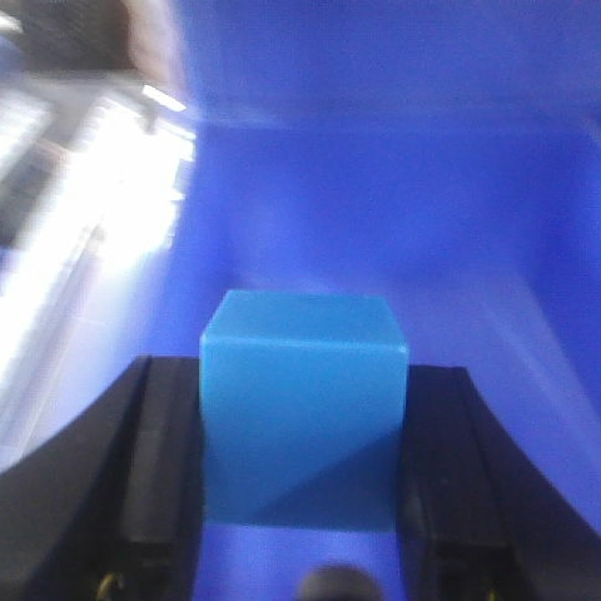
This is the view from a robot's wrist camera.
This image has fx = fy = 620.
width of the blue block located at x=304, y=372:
3.3 cm
